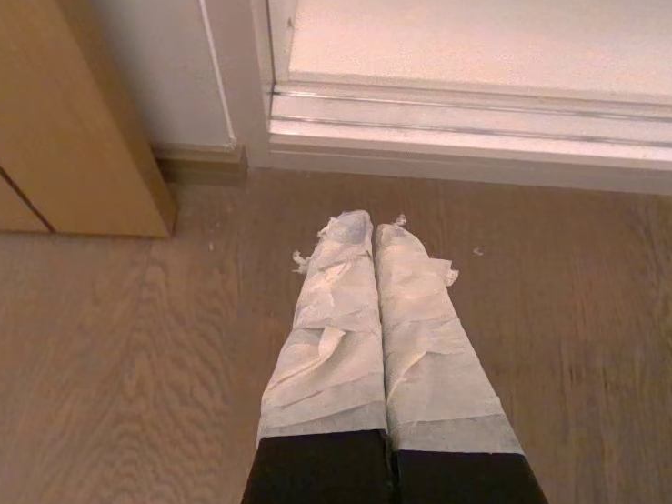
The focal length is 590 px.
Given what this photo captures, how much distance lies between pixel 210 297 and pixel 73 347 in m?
0.18

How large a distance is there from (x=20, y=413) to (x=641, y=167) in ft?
2.84

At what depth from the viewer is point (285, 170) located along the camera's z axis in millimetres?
859

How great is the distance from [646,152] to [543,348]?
0.994ft

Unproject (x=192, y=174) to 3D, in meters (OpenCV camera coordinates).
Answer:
(-0.204, -0.111, 0.831)

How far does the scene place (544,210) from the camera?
0.84m

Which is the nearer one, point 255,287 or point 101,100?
point 101,100

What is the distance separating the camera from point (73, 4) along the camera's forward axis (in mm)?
462

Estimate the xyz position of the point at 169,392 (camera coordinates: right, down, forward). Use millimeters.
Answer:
(-205, 172, 714)

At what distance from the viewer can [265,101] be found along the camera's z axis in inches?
29.25

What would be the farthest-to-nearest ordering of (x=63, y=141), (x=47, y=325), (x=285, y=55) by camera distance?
(x=285, y=55) > (x=47, y=325) > (x=63, y=141)

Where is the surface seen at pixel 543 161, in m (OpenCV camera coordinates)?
(0.282, -0.123, 0.816)

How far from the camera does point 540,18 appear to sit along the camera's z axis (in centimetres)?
89.3

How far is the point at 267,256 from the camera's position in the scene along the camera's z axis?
79.8 cm

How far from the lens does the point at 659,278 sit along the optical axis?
0.81 m

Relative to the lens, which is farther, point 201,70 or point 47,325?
point 47,325

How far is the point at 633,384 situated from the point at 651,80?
0.43 m

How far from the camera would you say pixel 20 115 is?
55.5 centimetres

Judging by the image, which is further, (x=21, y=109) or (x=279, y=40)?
(x=279, y=40)

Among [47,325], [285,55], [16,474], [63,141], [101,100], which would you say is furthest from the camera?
[285,55]

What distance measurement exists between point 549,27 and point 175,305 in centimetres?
67.3

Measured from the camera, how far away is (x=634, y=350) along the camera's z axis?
760 mm

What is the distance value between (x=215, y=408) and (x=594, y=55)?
720mm
